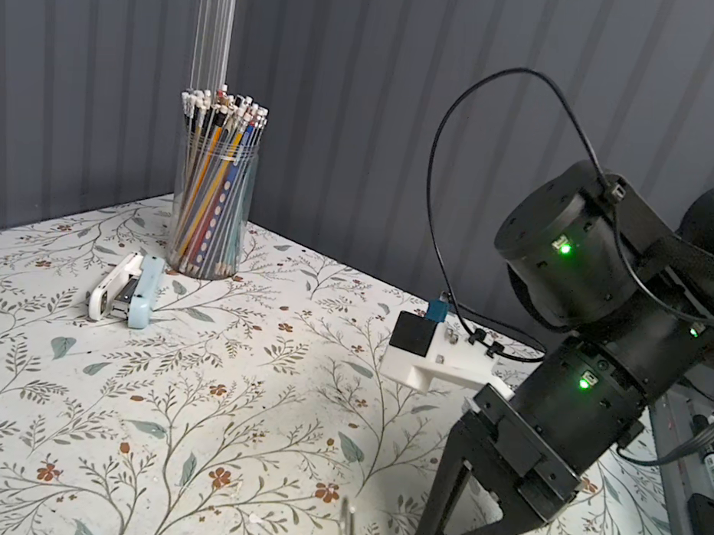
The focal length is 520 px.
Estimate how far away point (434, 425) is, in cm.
46.5
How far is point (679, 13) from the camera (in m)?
0.54
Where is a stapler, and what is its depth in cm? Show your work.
Pixel: (125, 296)
Endpoints: (100, 282), (156, 297)
Size in pixels = sqrt((156 - 100)^2 + (297 - 282)^2) = 58 px
Real size: about 5.5 cm
Distance = focal length * real size / size in pixels = 520 * 5.5 / 58 = 49.3 cm
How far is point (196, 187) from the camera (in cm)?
55.5
